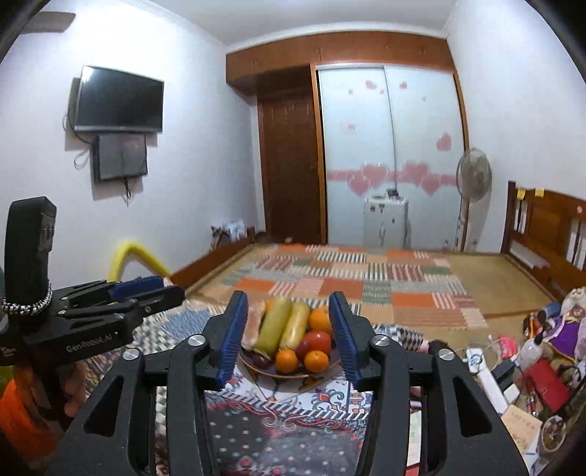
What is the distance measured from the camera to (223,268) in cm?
123.2

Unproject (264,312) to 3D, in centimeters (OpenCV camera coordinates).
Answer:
(-3.9, 12.4, 39.2)

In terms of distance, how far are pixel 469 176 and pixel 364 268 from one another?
1.160 metres

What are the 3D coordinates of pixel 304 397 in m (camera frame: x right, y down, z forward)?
(0.026, 0.215, 0.262)

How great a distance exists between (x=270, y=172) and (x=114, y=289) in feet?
9.662

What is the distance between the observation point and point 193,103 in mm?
1689

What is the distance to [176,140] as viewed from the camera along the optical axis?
1.581 meters

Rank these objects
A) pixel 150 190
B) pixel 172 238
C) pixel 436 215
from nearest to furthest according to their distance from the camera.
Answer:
pixel 150 190 < pixel 172 238 < pixel 436 215

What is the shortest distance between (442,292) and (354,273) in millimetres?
441

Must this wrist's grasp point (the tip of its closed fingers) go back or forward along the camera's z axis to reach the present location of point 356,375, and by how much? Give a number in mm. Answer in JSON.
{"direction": "back", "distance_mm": 63}

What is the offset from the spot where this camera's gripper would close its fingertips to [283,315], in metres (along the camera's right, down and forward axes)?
(-0.006, 0.082, 0.228)

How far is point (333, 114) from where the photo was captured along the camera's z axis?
194.4 centimetres

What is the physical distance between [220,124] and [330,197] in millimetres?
1415

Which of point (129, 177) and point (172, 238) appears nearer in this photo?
point (129, 177)

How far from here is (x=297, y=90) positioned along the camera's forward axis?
2.485 meters

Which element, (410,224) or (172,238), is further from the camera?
(410,224)

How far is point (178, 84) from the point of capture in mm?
1444

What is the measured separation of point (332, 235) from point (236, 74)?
2.160m

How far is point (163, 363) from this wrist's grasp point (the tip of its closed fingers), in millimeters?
80

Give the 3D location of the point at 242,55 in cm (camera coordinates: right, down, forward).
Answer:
(-50.6, -218.6, 193.3)

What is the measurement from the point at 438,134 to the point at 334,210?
1358mm

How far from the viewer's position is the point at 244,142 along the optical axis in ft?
8.708

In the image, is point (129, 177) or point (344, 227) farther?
point (344, 227)

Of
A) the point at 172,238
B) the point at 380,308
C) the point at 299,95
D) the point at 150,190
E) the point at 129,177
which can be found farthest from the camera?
the point at 299,95

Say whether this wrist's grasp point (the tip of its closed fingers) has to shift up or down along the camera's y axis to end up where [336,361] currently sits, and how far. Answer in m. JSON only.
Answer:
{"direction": "down", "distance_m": 0.138}

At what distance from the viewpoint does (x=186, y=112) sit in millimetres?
1635

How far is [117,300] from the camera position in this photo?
0.531 ft
